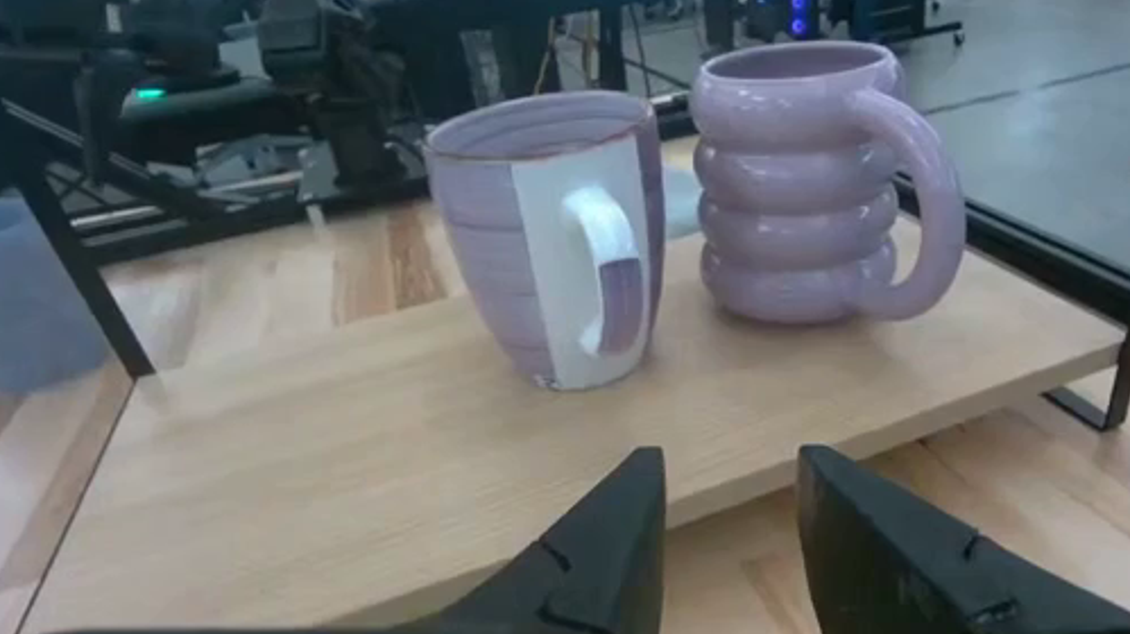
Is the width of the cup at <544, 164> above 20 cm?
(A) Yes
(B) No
B
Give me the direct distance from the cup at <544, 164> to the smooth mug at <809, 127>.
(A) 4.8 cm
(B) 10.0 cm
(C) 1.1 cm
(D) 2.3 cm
B
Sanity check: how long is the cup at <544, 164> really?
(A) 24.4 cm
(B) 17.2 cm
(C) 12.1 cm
C
